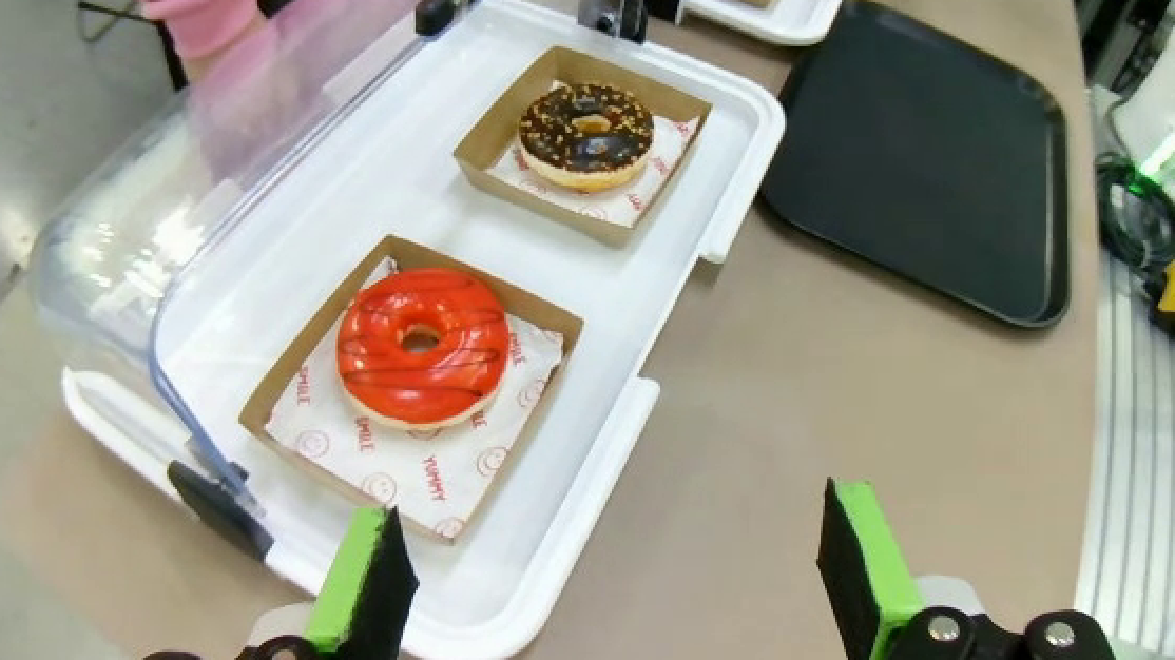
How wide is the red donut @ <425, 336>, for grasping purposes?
~9.0 cm
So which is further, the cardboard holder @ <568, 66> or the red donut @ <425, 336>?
the cardboard holder
